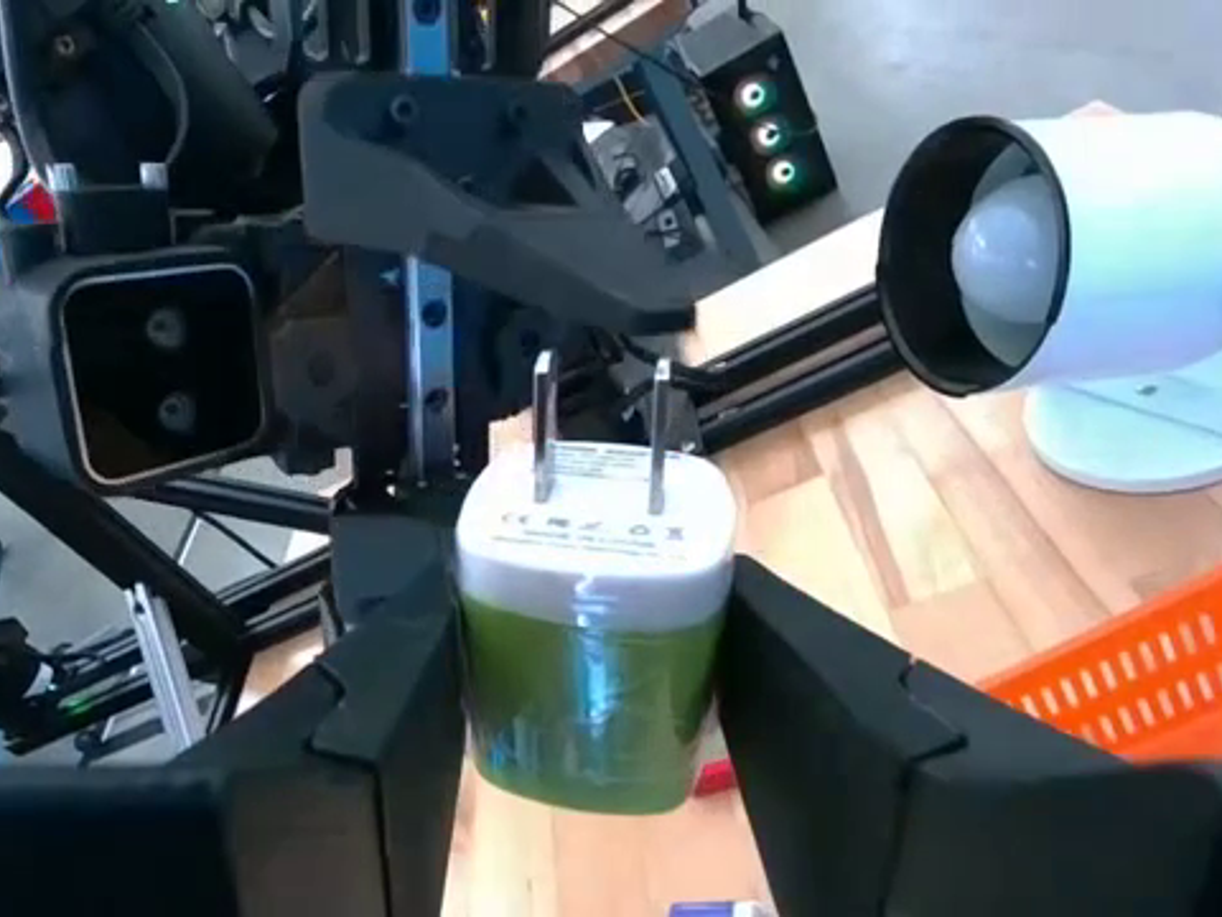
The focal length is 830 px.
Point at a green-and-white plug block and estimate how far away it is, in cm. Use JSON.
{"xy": [594, 620], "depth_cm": 8.3}
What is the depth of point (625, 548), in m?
0.083
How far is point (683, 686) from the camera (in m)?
0.088
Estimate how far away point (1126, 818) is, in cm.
4.1
